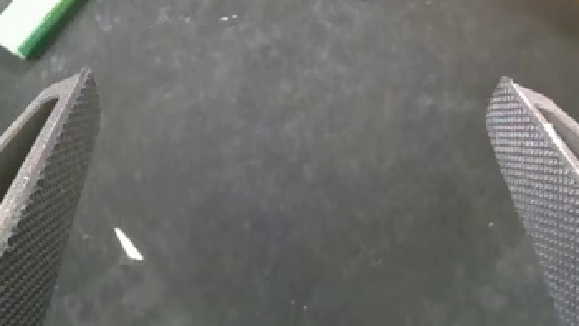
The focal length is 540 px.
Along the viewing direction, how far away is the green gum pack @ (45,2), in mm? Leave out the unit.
327

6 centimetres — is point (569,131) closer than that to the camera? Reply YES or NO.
NO

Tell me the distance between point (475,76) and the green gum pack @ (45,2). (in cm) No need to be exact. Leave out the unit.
26

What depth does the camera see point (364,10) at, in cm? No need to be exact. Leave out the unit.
32

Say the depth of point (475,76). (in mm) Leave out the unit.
294

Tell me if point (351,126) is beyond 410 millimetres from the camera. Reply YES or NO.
NO

